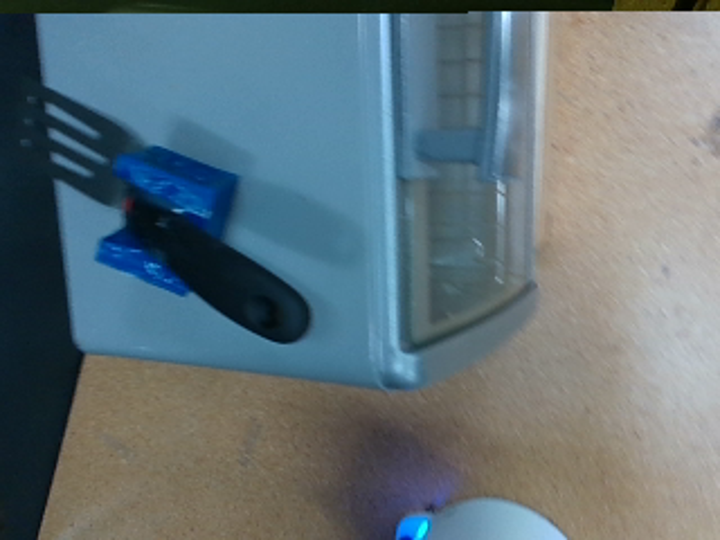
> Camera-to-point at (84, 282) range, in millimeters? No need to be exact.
363 millimeters
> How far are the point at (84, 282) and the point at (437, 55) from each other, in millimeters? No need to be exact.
214 millimeters
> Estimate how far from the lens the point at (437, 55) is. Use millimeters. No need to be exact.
301 millimeters
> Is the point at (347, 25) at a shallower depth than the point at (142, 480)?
Yep
